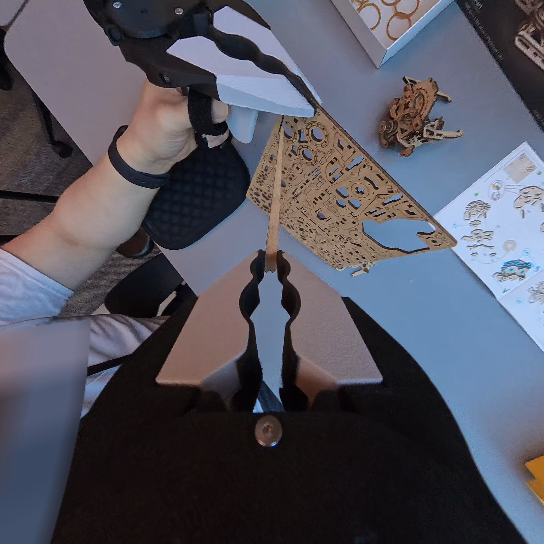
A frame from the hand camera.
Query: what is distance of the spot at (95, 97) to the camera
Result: Around 33.7 centimeters.
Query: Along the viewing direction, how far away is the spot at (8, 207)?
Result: Around 118.5 centimeters.
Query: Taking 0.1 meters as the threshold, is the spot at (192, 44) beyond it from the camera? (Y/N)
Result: Y.
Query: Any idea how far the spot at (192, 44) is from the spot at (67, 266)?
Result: Around 35.8 centimeters.
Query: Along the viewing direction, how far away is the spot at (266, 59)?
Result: Around 15.2 centimeters.
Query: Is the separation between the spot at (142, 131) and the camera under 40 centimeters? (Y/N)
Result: Y.
